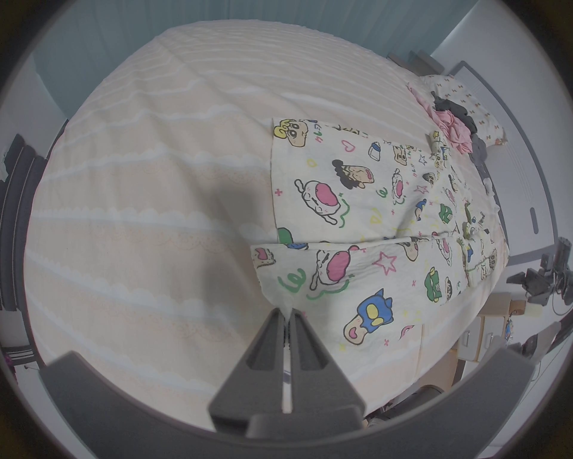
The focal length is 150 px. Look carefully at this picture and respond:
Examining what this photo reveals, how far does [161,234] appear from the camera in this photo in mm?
125

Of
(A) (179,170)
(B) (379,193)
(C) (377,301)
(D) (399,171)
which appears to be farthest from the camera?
(D) (399,171)

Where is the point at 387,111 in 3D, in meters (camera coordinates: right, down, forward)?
(0.247, -0.287, 0.275)

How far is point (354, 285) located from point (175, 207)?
0.180m

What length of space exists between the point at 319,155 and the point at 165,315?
0.237 metres

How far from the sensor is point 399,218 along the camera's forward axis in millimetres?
179

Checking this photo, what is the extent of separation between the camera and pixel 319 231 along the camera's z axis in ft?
0.500

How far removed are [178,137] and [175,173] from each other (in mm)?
57

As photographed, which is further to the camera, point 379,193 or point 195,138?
point 379,193

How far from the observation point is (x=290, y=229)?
14.9 centimetres

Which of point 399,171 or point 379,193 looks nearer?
point 379,193

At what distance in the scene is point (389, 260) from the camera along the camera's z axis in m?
0.134

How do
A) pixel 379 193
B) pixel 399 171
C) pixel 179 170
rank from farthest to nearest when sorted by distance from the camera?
pixel 399 171, pixel 379 193, pixel 179 170

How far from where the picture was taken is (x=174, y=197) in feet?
0.442

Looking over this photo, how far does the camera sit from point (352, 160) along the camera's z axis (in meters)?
0.190

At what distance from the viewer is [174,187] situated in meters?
0.137

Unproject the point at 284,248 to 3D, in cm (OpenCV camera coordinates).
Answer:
(-0.1, 1.6, 12.9)

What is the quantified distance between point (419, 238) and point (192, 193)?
0.875ft

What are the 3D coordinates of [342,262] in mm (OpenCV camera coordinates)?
(49, 28, 127)

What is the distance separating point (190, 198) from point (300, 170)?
11.9cm

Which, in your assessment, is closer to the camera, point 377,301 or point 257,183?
point 377,301

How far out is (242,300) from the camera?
0.127 m

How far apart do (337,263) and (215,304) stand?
112 mm
